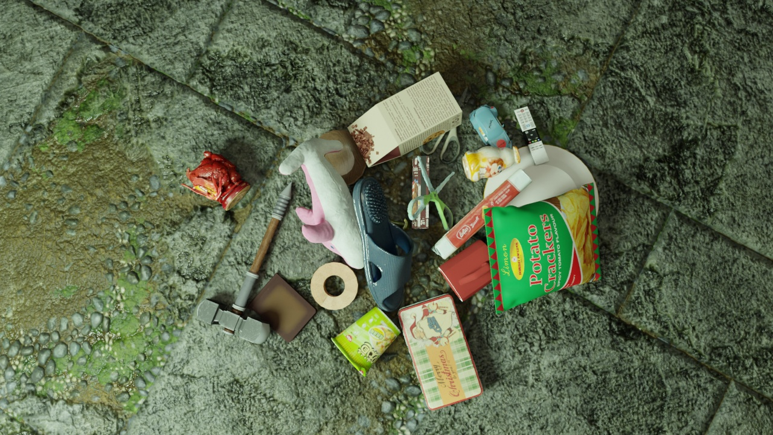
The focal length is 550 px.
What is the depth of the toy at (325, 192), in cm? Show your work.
Opposite edges: (326, 139), (350, 267)
Physical size: about 25.1 cm
Size in pixels = sqrt((350 - 326)^2 + (267 - 139)^2) = 130 px
Depth = focal length * physical size / size in pixels = 550 * 25.1 / 130 = 106.2 cm
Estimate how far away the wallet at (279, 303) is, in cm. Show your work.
Opposite edges: (261, 289), (303, 328)
Physical size: about 11.5 cm
Size in pixels = sqrt((303 - 261)^2 + (328 - 289)^2) = 57 px
Depth = focal length * physical size / size in pixels = 550 * 11.5 / 57 = 111.0 cm
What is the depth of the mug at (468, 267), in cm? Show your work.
Opposite edges: (444, 278), (487, 248)
Physical size: about 10.0 cm
Size in pixels = sqrt((487 - 444)^2 + (278 - 248)^2) = 52 px
Depth = focal length * physical size / size in pixels = 550 * 10.0 / 52 = 105.8 cm
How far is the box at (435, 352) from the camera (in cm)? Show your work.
Opposite edges: (421, 301), (455, 403)
Physical size: about 20.9 cm
Size in pixels = sqrt((455 - 421)^2 + (403 - 301)^2) = 108 px
Depth = focal length * physical size / size in pixels = 550 * 20.9 / 108 = 106.4 cm
